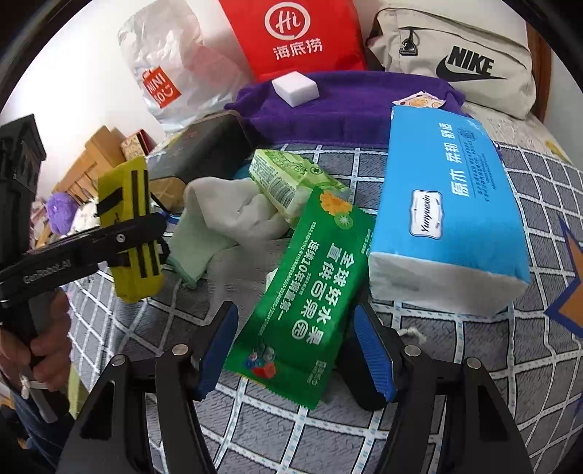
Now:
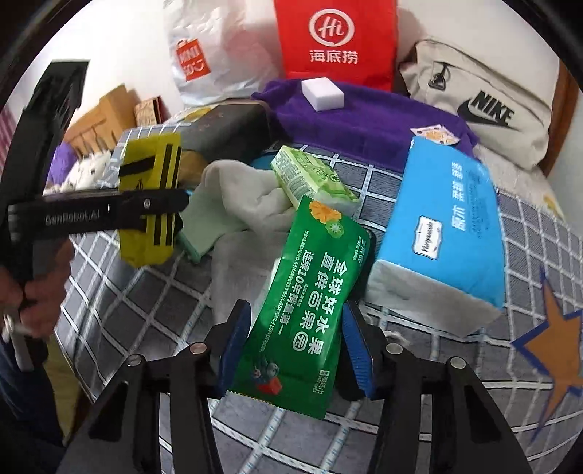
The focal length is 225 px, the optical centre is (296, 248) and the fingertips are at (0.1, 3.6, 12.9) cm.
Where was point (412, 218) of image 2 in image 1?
[405, 196]
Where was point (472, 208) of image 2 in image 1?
[473, 168]
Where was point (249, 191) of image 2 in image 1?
[228, 205]
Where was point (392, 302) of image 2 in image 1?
[402, 294]
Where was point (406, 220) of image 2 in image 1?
[397, 198]
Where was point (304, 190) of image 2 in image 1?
[285, 190]
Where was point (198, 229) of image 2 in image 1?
[189, 254]
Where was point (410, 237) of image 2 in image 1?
[406, 218]
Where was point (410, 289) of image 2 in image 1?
[418, 278]
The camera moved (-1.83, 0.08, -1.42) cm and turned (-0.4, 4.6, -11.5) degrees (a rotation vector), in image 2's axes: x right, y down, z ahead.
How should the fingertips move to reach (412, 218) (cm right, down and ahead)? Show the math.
Same point in image 1: (405, 196)
Lens distortion: too large to triangulate
Estimated depth ~ 12.0 cm
Right of the camera ~ 6.9 cm
Down from the camera ~ -1.7 cm
Offset = (right, down, depth) - fingertips = (6.9, -1.7, 12.0) - (0.1, 3.6, 12.9) = (6.8, -5.3, -0.9) cm
Between the fingers? no
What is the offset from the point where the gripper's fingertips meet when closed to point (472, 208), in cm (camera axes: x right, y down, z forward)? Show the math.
Same point in image 1: (473, 168)
Lens distortion: significant, but it mostly cancels in the depth
Corrected for the turn = (473, 168) rotated by (0.4, -4.6, 11.5) degrees = (457, 204)
Shift in x = 457 - 472 = -15 px
Pixels from centre = 457 - 296 = 161 px
Depth = (focal length * move right - pixels from centre * move ahead) / shift = (225 * (-1.83) - 161 * (-1.42)) / (-15) = (-411.75 - (-228.62)) / (-15) = -183.13 / (-15) = 12.2 cm
Right of the camera ~ 12.6 cm
Down from the camera ~ -2.8 cm
Offset = (right, down, depth) - fingertips = (12.6, -2.8, 12.2) - (0.1, 3.6, 12.9) = (12.5, -6.4, -0.7) cm
Between the fingers? no
